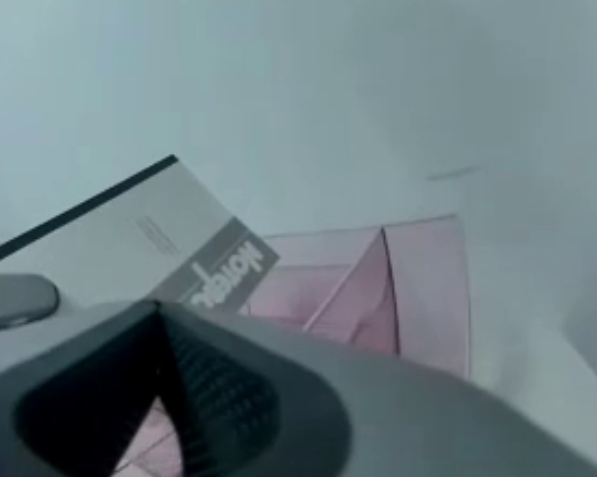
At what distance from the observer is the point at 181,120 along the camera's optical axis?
23.08 inches

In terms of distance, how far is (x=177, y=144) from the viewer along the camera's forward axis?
1.976ft

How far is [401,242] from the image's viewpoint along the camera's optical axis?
16.63 inches

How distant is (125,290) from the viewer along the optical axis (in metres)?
0.208

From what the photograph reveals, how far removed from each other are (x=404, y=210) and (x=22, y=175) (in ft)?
3.201

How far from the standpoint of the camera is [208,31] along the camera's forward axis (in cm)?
52.9

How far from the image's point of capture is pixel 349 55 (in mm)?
504

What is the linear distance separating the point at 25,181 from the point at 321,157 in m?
0.833

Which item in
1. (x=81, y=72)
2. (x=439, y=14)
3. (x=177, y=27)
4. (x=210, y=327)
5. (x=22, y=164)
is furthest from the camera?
(x=22, y=164)

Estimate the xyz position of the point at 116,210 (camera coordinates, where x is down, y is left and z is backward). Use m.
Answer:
(-0.017, 0.135, -0.224)

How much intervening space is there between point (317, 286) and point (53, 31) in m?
0.894

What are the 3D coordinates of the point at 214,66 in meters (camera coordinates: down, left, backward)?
(-0.319, 0.143, -0.547)

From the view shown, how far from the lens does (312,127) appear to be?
54.7 cm

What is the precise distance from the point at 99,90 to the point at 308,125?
0.495m

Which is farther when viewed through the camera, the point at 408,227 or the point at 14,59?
the point at 14,59

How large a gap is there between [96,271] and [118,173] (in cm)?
54.3

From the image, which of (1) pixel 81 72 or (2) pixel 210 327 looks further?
(1) pixel 81 72

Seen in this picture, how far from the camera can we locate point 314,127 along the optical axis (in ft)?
1.792

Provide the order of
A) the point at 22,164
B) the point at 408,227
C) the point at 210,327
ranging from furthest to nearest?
the point at 22,164, the point at 408,227, the point at 210,327

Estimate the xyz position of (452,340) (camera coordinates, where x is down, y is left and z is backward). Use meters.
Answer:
(0.137, -0.204, -0.458)

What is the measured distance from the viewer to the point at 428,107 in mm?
506

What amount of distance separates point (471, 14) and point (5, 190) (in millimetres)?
1255

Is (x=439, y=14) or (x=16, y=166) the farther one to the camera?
(x=16, y=166)
